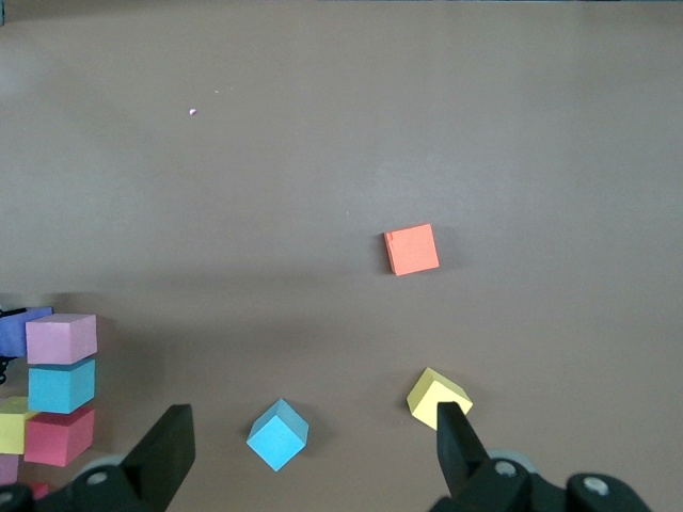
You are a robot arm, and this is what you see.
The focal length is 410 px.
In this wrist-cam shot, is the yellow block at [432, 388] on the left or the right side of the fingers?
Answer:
right
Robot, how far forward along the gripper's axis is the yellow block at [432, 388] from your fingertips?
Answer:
approx. 15.2 in
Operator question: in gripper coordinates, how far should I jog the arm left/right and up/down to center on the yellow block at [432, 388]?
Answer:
5.4 in right, 6.6 in down
